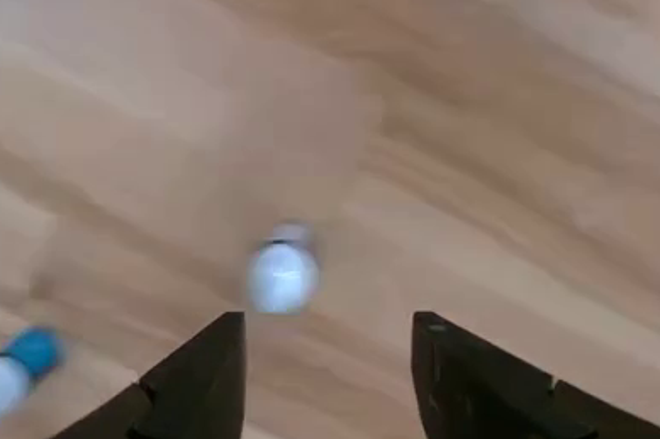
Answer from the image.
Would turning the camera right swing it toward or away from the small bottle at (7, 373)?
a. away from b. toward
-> a
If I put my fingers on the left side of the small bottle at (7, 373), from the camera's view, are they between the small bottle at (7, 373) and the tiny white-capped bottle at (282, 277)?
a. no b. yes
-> a
